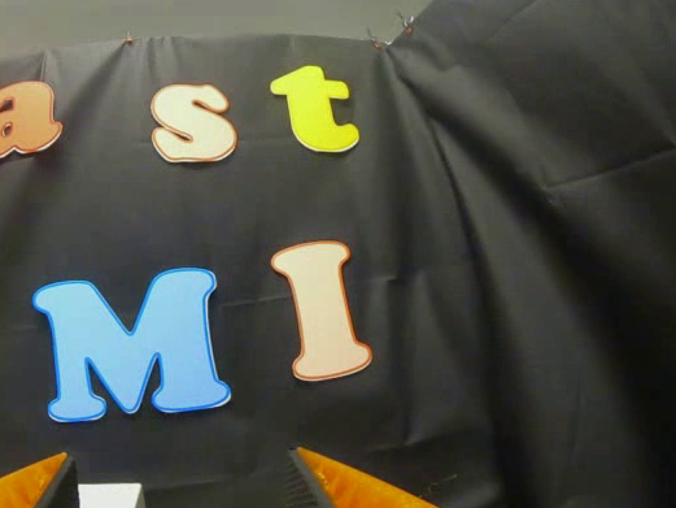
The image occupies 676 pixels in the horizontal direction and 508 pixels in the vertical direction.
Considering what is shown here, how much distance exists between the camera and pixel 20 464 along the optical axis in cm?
49.4

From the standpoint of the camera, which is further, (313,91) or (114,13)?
(114,13)

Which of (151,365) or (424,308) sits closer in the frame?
(151,365)

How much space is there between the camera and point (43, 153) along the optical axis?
65.6 cm

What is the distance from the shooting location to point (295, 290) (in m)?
0.807

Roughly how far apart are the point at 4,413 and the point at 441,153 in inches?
44.44

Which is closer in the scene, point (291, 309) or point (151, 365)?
point (151, 365)

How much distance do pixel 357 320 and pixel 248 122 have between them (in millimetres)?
531

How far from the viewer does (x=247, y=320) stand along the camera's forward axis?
0.758 meters

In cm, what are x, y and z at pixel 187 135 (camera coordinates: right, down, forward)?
(-29.9, -28.9, 80.5)

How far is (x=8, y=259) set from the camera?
1.920 feet

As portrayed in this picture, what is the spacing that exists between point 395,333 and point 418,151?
0.474 m

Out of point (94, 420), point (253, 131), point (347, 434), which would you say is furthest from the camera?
point (253, 131)

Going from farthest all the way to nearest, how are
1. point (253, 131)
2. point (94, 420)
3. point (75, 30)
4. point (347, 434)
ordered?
point (75, 30), point (253, 131), point (347, 434), point (94, 420)

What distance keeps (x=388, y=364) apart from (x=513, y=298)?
307mm

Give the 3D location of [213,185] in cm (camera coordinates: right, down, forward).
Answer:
(-24.4, -16.0, 80.3)

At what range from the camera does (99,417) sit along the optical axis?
597 millimetres

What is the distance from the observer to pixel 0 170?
1.979 ft

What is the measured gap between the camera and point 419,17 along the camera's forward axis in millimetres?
958

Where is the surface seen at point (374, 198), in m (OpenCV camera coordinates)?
(0.086, -0.139, 0.927)

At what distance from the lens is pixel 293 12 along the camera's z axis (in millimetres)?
1913

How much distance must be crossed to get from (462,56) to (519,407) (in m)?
0.868

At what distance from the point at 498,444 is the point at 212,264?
0.769 m
